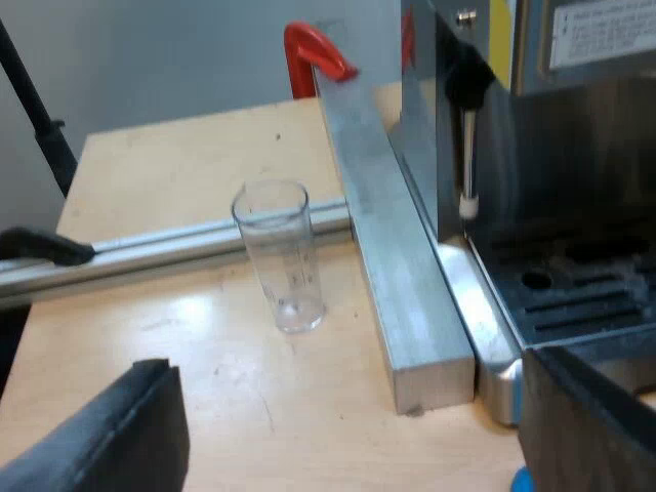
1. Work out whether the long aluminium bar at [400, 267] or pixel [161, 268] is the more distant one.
That would be pixel [161, 268].
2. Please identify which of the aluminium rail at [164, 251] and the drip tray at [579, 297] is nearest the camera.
Looks like the drip tray.
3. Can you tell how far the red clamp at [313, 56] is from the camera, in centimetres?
Depth: 69.1 cm.
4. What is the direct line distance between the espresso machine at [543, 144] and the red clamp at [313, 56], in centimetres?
Around 35.6 cm.
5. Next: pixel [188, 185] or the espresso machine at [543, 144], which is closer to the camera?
Going with the espresso machine at [543, 144].
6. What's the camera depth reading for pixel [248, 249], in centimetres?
Looks like 42.4 cm.
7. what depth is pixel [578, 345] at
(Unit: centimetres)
It's 36.6 cm away.
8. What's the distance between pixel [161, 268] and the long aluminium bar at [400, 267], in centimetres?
Looks like 21.9 cm.
